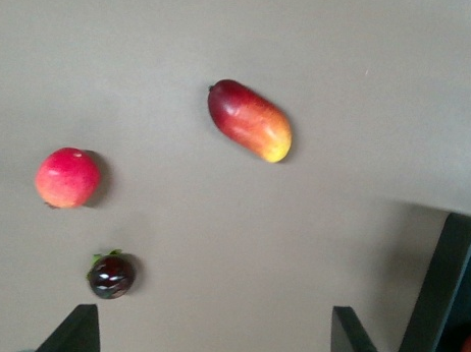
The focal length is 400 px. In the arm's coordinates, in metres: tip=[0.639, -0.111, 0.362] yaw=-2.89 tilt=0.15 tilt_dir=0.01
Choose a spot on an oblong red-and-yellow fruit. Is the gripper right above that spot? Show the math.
Oblong red-and-yellow fruit: at (242, 114)
Where the gripper would land: (271, 209)
Error right in the picture ≈ -0.029 m
Error up in the picture ≈ 0.120 m
Picture right, in the arm's axes = (cos(yaw), sin(yaw)) = (cos(-2.89), sin(-2.89)) = (-0.969, -0.249)
Picture up, in the arm's axes = (-sin(yaw), cos(yaw)) = (0.249, -0.969)
Move = error right · picture right + error up · picture up = -0.029 · (-0.969, -0.249) + 0.120 · (0.249, -0.969) = (0.058, -0.109) m
Goal = tip + move = (0.639, -0.111) + (0.058, -0.109) = (0.697, -0.220) m
Length of the move = √(0.058² + (-0.109)²) = 0.123 m
Lined up (within 0.02 m)? 0.123 ≥ 0.02, so no
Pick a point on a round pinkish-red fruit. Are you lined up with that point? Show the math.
Round pinkish-red fruit: at (67, 177)
Where the gripper would land: (271, 209)
Error right in the picture ≈ -0.250 m
Error up in the picture ≈ 0.050 m
Picture right, in the arm's axes = (cos(yaw), sin(yaw)) = (cos(-2.89), sin(-2.89)) = (-0.969, -0.249)
Picture up, in the arm's axes = (-sin(yaw), cos(yaw)) = (0.249, -0.969)
Move = error right · picture right + error up · picture up = -0.250 · (-0.969, -0.249) + 0.050 · (0.249, -0.969) = (0.255, 0.014) m
Goal = tip + move = (0.639, -0.111) + (0.255, 0.014) = (0.894, -0.097) m
Length of the move = √(0.255² + 0.014²) = 0.255 m
Lined up (within 0.02 m)? 0.255 ≥ 0.02, so no
